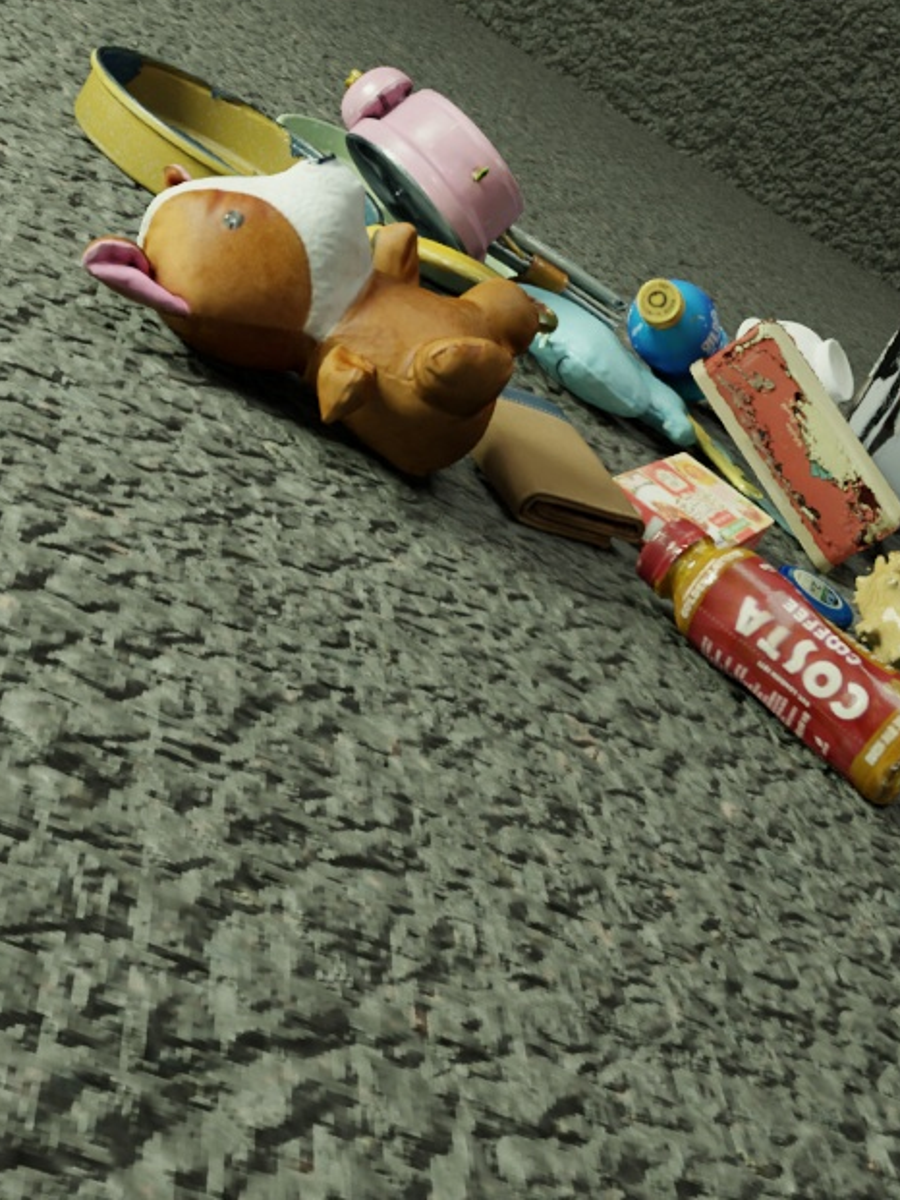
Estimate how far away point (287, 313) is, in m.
0.78
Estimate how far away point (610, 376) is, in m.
1.17
